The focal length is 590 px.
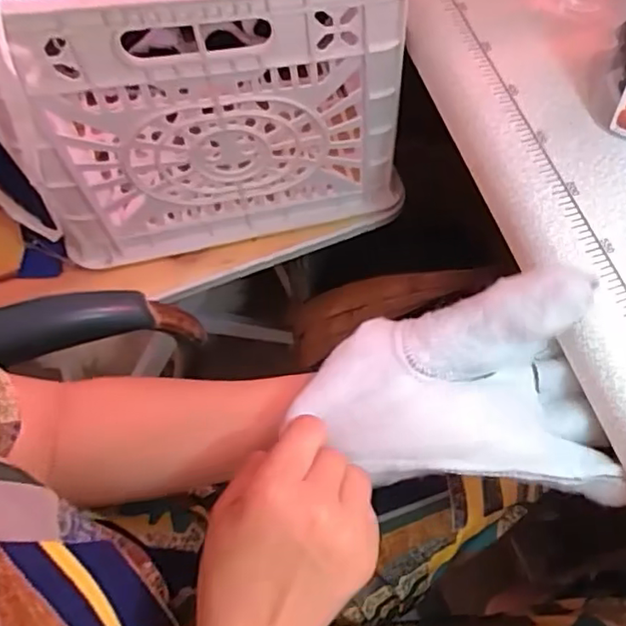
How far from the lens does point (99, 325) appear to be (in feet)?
1.524

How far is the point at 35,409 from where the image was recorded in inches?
15.31

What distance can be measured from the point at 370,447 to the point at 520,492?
207 mm

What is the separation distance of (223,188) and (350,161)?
12.4 cm

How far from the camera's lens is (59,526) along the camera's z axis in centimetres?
32.0

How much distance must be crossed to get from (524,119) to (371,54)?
0.475ft

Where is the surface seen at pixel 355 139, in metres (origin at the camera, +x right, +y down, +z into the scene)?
(0.048, -0.165, 0.576)

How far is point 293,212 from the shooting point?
0.652 m

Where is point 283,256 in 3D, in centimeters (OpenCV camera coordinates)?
(-2.0, -5.9, 64.9)

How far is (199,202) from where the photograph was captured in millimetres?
613

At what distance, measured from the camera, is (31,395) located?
1.311 feet

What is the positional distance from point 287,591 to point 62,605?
0.099 metres

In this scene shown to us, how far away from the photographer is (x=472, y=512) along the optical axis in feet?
1.504

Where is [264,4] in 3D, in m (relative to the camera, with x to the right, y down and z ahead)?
(-0.026, -0.213, 0.436)

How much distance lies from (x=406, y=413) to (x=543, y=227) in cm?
15.8

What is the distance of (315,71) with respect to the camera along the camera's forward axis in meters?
0.499

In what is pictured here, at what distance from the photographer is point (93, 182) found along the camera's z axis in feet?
1.875
